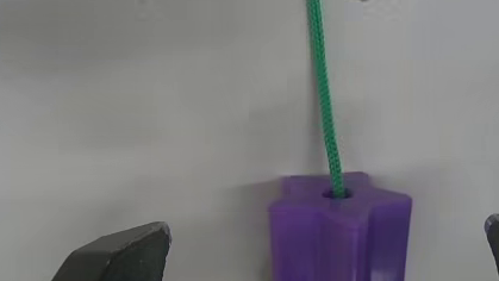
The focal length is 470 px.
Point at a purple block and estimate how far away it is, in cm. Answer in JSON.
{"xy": [338, 249], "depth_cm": 10.3}
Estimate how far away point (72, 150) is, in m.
0.114
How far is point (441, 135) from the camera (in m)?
0.127
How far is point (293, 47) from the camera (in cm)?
11.2
